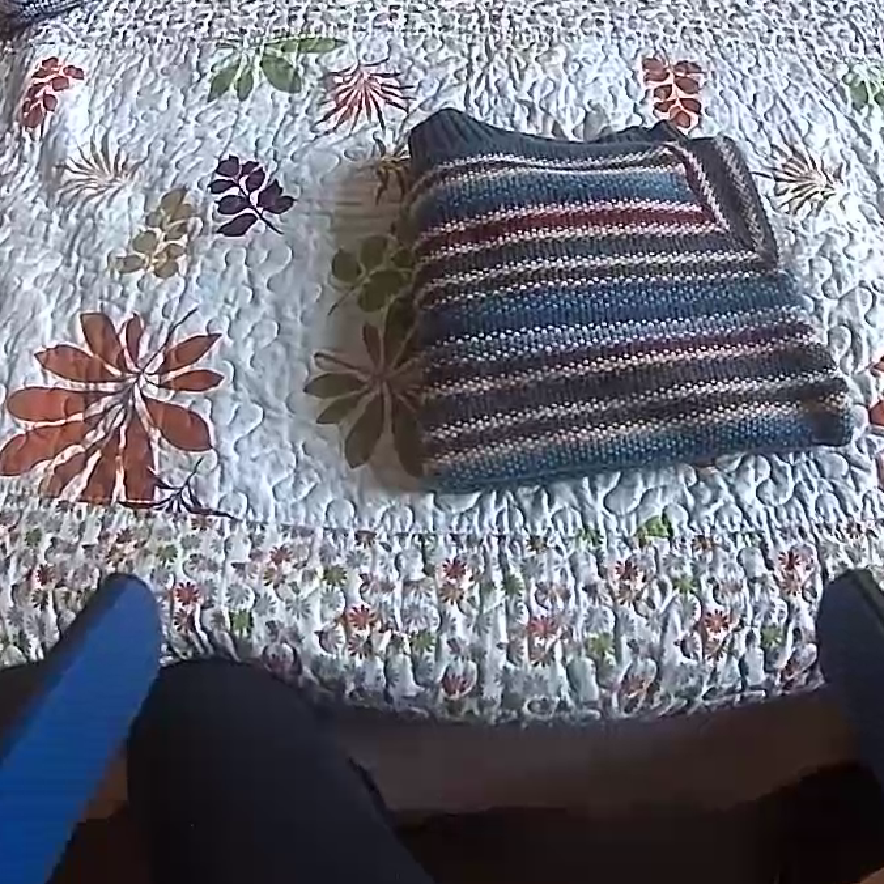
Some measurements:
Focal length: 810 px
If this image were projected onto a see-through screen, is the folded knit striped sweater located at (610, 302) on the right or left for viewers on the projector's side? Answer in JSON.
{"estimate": "right"}
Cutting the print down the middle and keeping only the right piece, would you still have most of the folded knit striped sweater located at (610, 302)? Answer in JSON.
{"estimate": "yes"}
